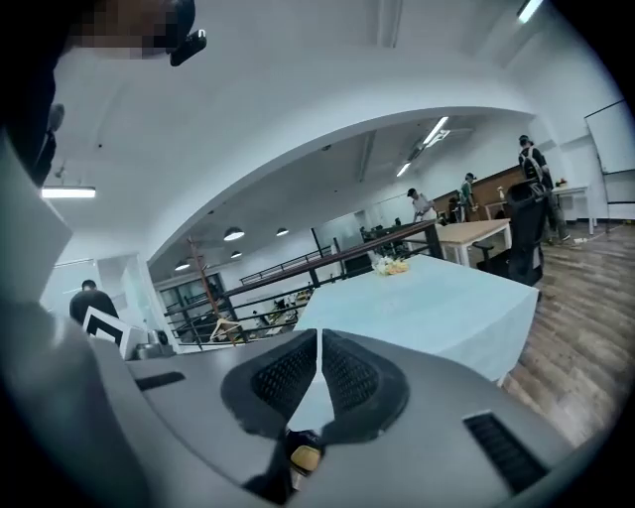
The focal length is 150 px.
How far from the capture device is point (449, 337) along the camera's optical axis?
325 mm

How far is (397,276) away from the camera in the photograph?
942mm

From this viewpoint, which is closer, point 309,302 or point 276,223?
point 309,302

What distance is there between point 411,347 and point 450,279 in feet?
1.544

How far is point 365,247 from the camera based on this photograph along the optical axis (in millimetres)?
1366

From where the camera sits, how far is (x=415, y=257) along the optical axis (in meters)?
1.170

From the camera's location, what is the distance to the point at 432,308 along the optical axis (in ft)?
1.615

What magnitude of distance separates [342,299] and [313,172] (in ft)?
15.292

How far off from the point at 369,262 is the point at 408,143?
4.847 meters

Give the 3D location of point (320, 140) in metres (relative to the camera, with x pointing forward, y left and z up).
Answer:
(1.287, -0.009, 1.173)

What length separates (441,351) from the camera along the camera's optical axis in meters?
0.301

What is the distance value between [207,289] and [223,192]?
1121mm

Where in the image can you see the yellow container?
[305,457]

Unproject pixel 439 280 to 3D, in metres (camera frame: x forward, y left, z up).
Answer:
(0.653, -0.614, -0.120)

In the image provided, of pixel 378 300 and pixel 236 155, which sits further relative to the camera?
pixel 236 155

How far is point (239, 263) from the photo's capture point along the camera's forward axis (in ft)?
26.543

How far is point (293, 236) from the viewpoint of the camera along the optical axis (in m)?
7.540

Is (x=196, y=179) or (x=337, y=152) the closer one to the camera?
(x=196, y=179)
